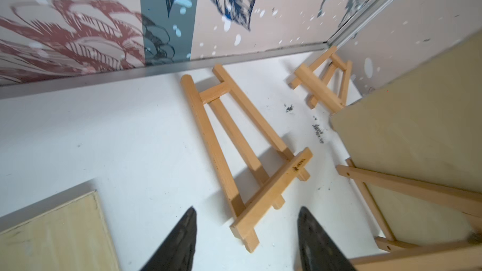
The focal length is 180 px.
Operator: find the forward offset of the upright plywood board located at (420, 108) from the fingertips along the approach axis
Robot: Looks like 5.3 inches.
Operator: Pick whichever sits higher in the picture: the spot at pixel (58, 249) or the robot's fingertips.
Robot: The robot's fingertips are higher in the picture.
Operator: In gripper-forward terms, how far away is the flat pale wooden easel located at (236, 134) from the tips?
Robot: I'd say 8.3 inches.
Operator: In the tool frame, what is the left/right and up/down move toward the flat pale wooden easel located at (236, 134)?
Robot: Go 0.7 inches left and 3.6 inches down.
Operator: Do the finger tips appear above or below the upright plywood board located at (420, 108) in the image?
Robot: In the image, the finger tips are below the upright plywood board located at (420, 108).
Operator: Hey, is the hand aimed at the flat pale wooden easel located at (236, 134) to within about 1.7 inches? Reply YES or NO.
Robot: NO.
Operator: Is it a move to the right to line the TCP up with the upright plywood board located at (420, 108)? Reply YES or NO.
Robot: YES.
